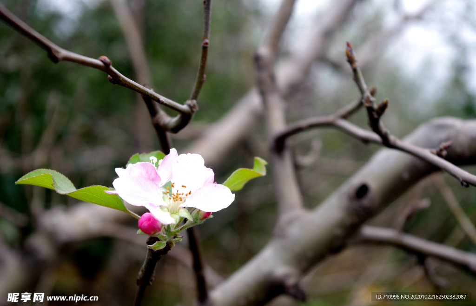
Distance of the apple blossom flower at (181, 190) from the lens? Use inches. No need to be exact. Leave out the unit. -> 6
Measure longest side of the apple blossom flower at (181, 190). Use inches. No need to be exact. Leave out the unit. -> 2
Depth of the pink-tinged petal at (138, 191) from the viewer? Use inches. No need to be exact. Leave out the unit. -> 5
